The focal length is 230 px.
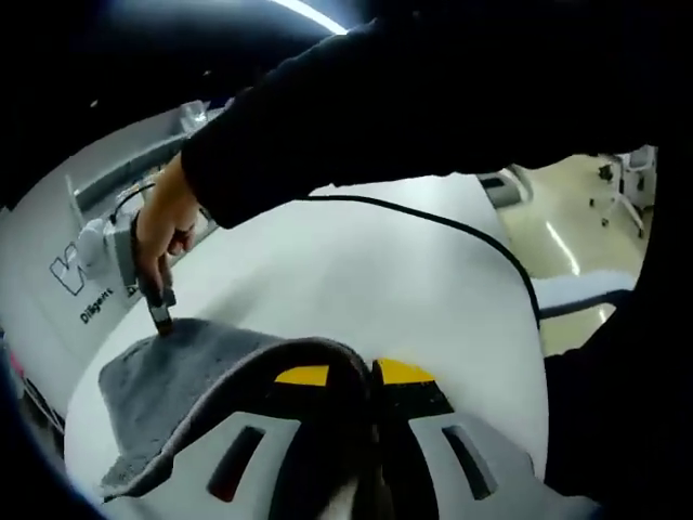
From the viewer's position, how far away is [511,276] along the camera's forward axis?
0.13m

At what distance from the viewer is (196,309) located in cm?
30.8

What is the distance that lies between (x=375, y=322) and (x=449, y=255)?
0.282 ft

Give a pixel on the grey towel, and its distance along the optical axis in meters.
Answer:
(179, 385), 0.132 meters

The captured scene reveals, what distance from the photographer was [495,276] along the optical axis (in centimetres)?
13.9

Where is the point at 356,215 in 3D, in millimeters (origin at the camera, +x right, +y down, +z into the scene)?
(11, -69, 349)

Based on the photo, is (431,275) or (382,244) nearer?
(431,275)

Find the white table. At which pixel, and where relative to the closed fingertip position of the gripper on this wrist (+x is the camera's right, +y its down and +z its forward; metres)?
(368, 271), offset (0.020, -0.040, 0.086)

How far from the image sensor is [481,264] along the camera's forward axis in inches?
6.10

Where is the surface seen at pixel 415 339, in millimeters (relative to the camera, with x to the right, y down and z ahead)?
(40, 48, 130)

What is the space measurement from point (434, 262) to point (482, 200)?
122 millimetres

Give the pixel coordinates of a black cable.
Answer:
[458,225]

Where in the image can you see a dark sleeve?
(412,98)

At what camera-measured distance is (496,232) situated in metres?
0.18

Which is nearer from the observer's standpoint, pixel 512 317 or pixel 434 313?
pixel 512 317

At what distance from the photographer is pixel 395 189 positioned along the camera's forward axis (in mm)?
387

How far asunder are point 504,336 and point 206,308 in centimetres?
36.2

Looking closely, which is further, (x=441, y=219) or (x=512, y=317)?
(x=441, y=219)

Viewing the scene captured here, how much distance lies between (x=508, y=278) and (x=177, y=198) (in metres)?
0.24

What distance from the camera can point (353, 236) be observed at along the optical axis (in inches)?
11.30

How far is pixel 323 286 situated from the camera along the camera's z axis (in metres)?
0.22
